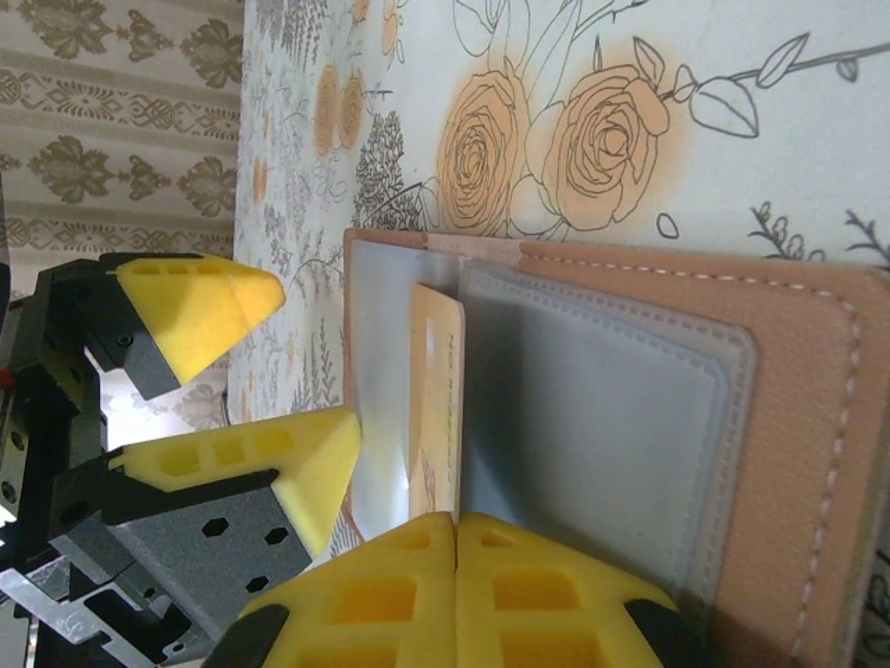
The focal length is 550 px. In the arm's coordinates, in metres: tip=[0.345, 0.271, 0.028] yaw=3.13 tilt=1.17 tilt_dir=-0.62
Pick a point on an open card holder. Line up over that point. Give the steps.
Open card holder: pixel (801, 404)
Going straight down, the gripper lands at: (527, 529)
Offset right in the picture ≈ 0.053 m
Offset up in the picture ≈ 0.023 m
Picture right, in the arm's axes = (cos(yaw), sin(yaw)) = (cos(3.13), sin(3.13)) = (-1.000, 0.012)
Picture up, in the arm's axes = (-sin(yaw), cos(yaw)) = (-0.012, -1.000)
Move = offset right * picture right + offset up * picture up = 0.053 * (-1.000, 0.012) + 0.023 * (-0.012, -1.000) = (-0.053, -0.022) m
Target = tip + move = (0.345, 0.271) + (-0.053, -0.022) = (0.292, 0.249) m
Distance to move = sqrt((-0.053)^2 + (-0.022)^2) = 0.057 m
Lined up before moving (within 0.02 m)? 0.057 >= 0.02, so no
